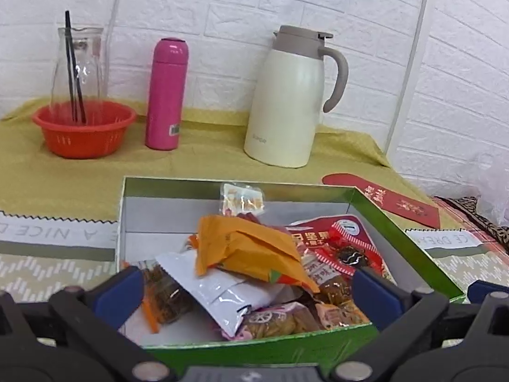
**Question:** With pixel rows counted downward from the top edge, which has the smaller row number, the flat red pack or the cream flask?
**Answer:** the cream flask

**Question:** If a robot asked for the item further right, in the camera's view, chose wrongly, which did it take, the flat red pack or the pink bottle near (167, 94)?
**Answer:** the pink bottle

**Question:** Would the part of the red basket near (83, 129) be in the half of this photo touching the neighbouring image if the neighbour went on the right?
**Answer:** no

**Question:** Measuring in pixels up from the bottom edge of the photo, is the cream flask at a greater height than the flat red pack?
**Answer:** yes

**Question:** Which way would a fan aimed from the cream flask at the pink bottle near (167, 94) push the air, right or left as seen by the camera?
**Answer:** left

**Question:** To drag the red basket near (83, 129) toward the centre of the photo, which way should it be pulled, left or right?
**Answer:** right

